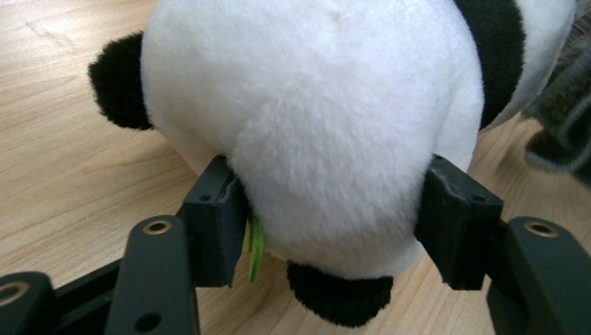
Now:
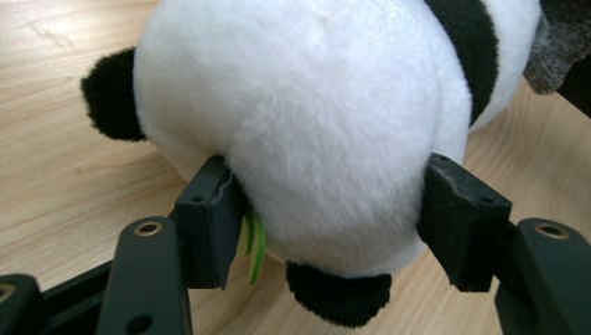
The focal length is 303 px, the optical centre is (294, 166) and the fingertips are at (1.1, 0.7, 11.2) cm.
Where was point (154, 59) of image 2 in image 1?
[160, 50]
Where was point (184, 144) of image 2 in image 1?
[191, 138]
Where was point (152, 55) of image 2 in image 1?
[159, 45]
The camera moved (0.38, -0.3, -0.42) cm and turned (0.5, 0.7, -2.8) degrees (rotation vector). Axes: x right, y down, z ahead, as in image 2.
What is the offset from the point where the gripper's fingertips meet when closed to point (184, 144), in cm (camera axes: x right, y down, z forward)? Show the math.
In image 1: (191, 138)
Lens distortion: small
Corrected for the turn = (191, 138) rotated by (-0.5, -0.7, 2.8) degrees = (188, 135)
Parallax in y = 135 − 144 = -9 px, too small to triangulate
Depth by eye ≈ 10.0 cm
Right of the camera = (x − centre x) × depth / focal length = (184 − 294) × 10.0 / 303 = -3.6 cm
Down from the camera = (y − centre y) × depth / focal length = (144 − 166) × 10.0 / 303 = -0.7 cm
Offset = (right, down, depth) − fingertips = (-3.6, -0.7, 10.0) − (1.1, 0.7, 11.2) = (-4.7, -1.4, -1.2) cm
Between the fingers? maybe
